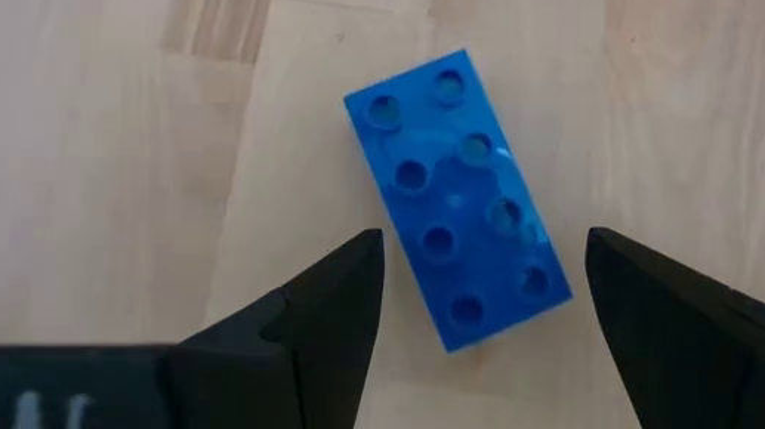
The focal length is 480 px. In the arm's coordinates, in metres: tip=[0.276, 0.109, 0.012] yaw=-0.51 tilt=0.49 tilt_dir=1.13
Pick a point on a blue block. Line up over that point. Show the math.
Blue block: pixel (466, 219)
Spot straight below the gripper: (484, 247)
Error right in the image: about -0.005 m
Error up in the image: about 0.006 m
Image right, in the arm's axes = (cos(yaw), sin(yaw)) = (cos(-0.51), sin(-0.51)) = (0.873, -0.488)
Image up, in the arm's axes = (-sin(yaw), cos(yaw)) = (0.488, 0.873)
Move = error right * image right + error up * image up = -0.005 * (0.873, -0.488) + 0.006 * (0.488, 0.873) = (-0.001, 0.008) m
Target = tip + move = (0.276, 0.109) + (-0.001, 0.008) = (0.275, 0.117) m
Length of the move = sqrt((-0.001)^2 + 0.008^2) = 0.008 m
Lined up to begin with (within 0.02 m)? 0.008 < 0.02, so yes
